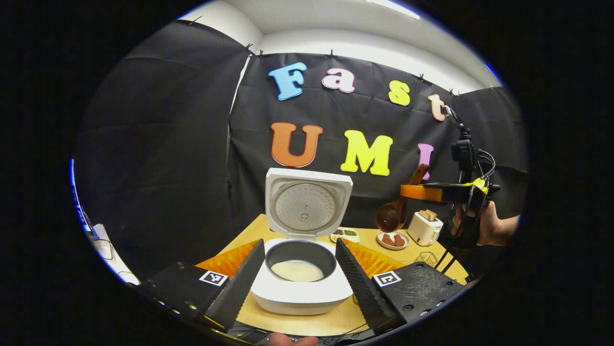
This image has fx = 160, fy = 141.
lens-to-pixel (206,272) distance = 6.3 cm
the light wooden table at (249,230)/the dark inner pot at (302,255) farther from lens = the light wooden table
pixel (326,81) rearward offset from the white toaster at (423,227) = 27.7 cm
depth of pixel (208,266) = 7.6 cm
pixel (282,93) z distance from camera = 90.4 cm
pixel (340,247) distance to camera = 13.2 cm
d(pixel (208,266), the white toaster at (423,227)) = 90.3 cm
